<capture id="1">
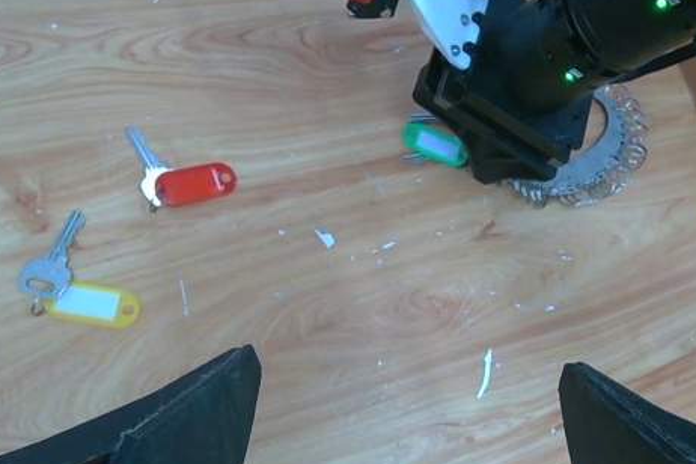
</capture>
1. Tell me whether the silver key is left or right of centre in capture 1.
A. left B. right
A
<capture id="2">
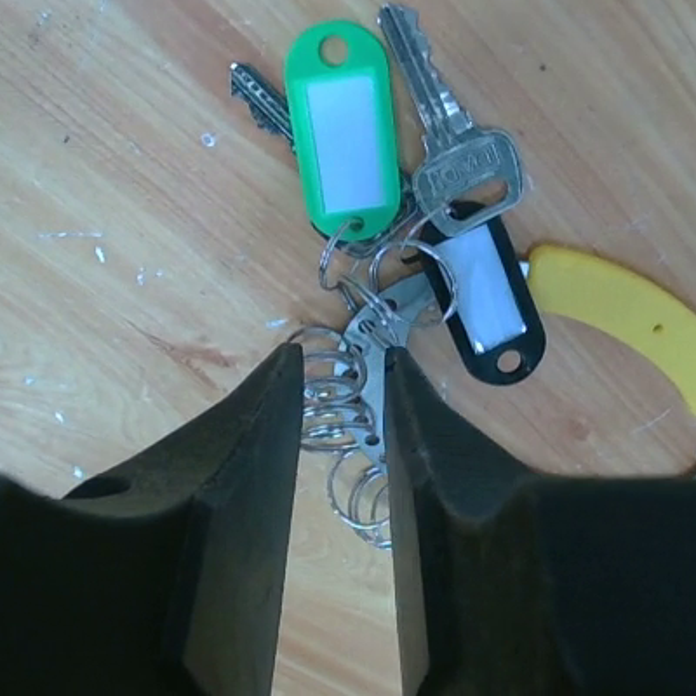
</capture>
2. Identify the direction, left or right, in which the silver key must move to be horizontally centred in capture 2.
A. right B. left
B
